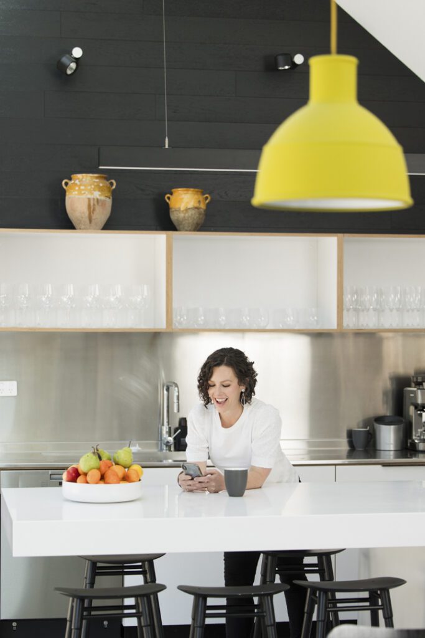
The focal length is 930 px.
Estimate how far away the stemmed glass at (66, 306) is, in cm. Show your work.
Edge pixels: (67, 284), (67, 327)
Actual size ≈ 24.1 cm
Size in pixels = 327 - 284 = 43 px
Distance from the camera = focal length · actual size / size in pixels = 930 · 24.1 / 43 = 521.2 cm
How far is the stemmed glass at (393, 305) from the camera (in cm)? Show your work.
Edge pixels: (394, 287), (392, 328)
Actual size ≈ 24.6 cm
Size in pixels = √((394 - 392)² + (328 - 287)²) = 41 px
Distance from the camera = focal length · actual size / size in pixels = 930 · 24.6 / 41 = 558.0 cm
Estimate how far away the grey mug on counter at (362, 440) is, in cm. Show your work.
Edge pixels: (361, 427), (361, 450)
Actual size ≈ 13.9 cm
Size in pixels = 450 - 427 = 23 px
Distance from the camera = focal length · actual size / size in pixels = 930 · 13.9 / 23 = 562.0 cm
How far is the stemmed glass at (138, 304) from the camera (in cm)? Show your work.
Edge pixels: (140, 285), (140, 328)
Actual size ≈ 24.4 cm
Size in pixels = 328 - 285 = 43 px
Distance from the camera = focal length · actual size / size in pixels = 930 · 24.4 / 43 = 527.7 cm
